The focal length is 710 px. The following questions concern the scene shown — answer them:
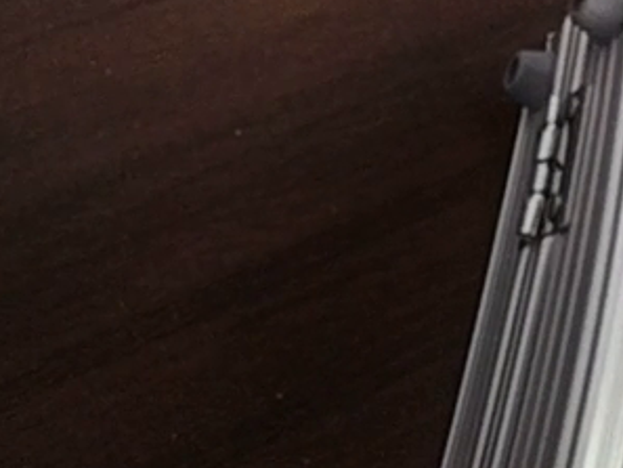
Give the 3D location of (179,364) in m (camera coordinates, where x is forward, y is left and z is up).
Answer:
(0.152, 0.029, -0.028)

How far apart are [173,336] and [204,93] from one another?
0.189ft

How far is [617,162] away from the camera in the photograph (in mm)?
107

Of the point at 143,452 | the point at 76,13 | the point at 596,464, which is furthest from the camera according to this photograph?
the point at 76,13

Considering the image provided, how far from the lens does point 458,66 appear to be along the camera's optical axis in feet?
0.579

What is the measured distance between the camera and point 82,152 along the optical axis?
16.0cm

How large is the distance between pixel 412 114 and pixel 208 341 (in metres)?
0.073

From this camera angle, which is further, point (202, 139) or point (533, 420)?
point (202, 139)

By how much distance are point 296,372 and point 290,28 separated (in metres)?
0.084

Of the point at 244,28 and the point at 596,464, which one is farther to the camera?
the point at 244,28

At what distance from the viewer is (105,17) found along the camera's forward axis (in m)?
0.168

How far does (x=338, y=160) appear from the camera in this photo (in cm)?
16.7

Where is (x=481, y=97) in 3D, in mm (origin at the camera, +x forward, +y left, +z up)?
(175, -43, 35)

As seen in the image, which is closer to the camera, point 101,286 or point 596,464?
point 596,464

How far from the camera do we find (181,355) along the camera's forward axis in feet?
0.501

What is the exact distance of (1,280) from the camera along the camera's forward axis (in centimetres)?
15.2

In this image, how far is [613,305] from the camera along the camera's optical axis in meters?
0.100

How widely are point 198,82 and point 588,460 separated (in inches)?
4.78

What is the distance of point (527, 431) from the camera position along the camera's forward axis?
0.110 metres

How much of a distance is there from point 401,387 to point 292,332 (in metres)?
0.028

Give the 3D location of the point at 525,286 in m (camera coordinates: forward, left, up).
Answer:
(0.130, -0.041, -0.010)

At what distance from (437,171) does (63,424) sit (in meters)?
0.105

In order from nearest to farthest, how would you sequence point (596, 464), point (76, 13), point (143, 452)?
point (596, 464), point (143, 452), point (76, 13)
